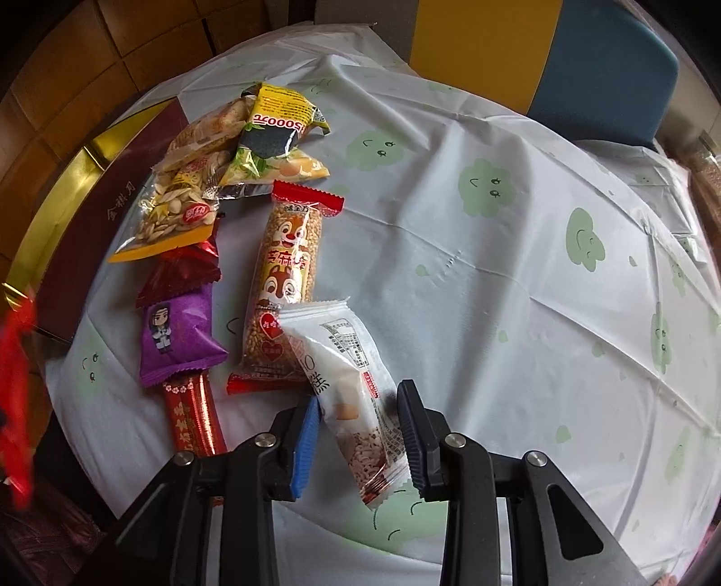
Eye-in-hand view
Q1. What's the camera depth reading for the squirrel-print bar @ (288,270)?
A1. 12.9 centimetres

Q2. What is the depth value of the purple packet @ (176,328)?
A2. 11.4 centimetres

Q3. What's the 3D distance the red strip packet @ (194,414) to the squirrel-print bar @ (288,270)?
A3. 8.6 centimetres

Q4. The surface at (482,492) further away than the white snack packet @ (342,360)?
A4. no

